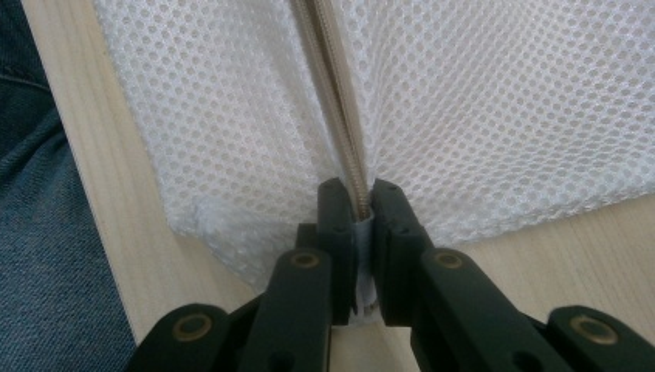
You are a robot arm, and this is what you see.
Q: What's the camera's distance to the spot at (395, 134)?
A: The depth is 9.4 cm.
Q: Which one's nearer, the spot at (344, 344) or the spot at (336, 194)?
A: The spot at (336, 194).
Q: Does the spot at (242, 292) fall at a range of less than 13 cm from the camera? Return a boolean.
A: true
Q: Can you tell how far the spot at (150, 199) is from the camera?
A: Close to 10.8 cm.
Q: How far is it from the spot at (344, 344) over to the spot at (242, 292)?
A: My estimate is 4.0 cm.
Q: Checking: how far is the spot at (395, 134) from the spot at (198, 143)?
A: The distance is about 5.4 cm.
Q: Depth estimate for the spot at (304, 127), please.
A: Maybe 9.1 cm.
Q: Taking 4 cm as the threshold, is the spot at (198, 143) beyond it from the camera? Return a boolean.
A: true
